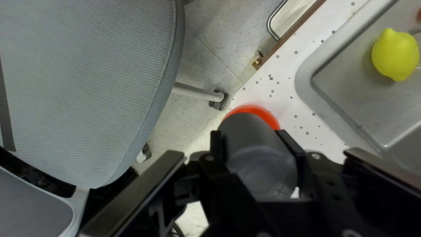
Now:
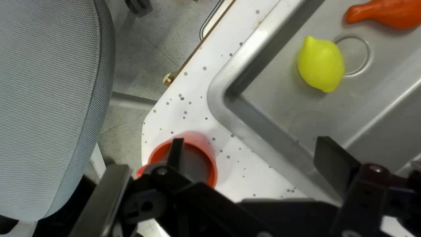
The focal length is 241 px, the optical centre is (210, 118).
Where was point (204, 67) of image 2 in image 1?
[296, 52]
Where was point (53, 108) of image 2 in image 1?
[127, 85]
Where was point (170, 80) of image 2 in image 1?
[258, 62]
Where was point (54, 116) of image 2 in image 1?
[127, 92]
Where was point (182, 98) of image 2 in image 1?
[271, 78]
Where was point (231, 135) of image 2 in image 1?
[313, 113]
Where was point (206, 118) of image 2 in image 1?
[290, 97]
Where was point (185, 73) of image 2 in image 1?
[277, 56]
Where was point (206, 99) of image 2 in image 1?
[294, 80]
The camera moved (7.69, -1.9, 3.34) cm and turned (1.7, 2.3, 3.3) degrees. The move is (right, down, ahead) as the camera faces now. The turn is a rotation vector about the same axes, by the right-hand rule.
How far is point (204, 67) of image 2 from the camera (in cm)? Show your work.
Match in image 1: (296, 52)
Lens distortion: small
Corrected for the turn = (296, 52) rotated by (-1.7, -2.3, -3.3) degrees = (281, 56)
Shift in x = 281 - 204 = 77 px
Pixels from centre = 281 - 210 = 71 px
Depth = (focal length · move right - pixels from centre · move ahead) / shift = (241 · 7.69 - 71 · 3.34) / 77 = (1853.29 - 237.14) / 77 = 1616.15 / 77 = 21.0 cm
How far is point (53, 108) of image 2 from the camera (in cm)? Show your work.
Match in image 1: (127, 85)
Lens distortion: small
Corrected for the turn = (127, 85) rotated by (-1.7, -2.3, -3.3) degrees = (115, 97)
Shift in x = 115 - 53 = 62 px
Pixels from centre = 115 - 210 = -95 px
Depth = (focal length · move right - pixels from centre · move ahead) / shift = (241 · 7.69 - (-95) · 3.34) / 62 = (1853.29 - (-317.3)) / 62 = 2170.59 / 62 = 35.0 cm
